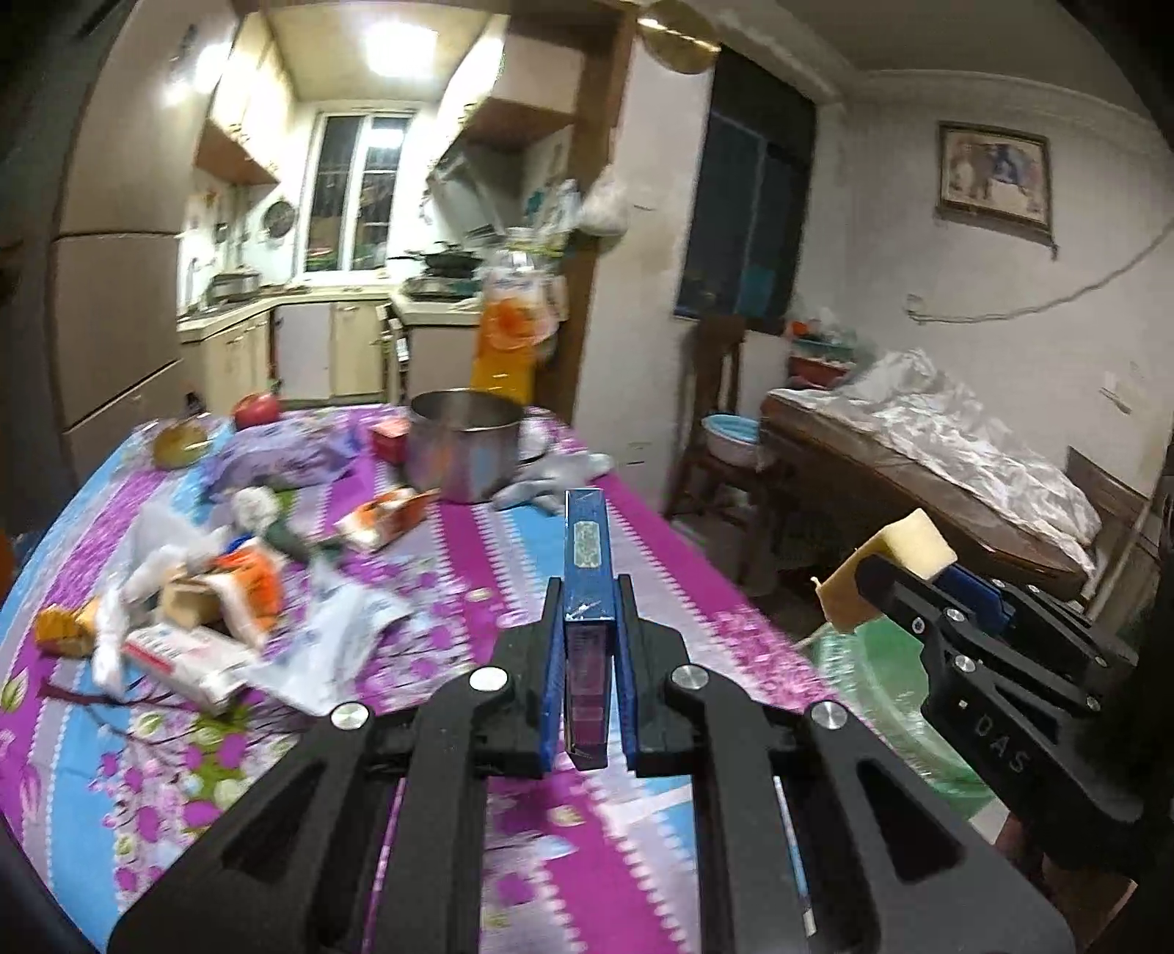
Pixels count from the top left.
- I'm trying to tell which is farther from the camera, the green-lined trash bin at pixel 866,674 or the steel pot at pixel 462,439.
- the steel pot
